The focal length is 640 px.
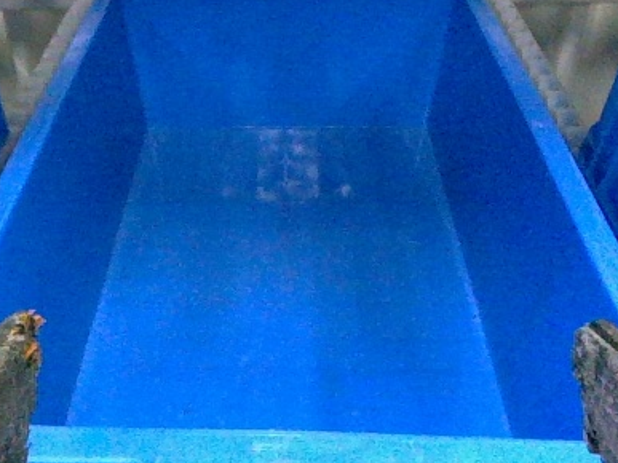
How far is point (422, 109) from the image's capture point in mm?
665

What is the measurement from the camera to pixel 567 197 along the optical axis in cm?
33.9

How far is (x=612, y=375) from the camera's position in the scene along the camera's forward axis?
0.092m

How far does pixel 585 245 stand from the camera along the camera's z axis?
304 mm
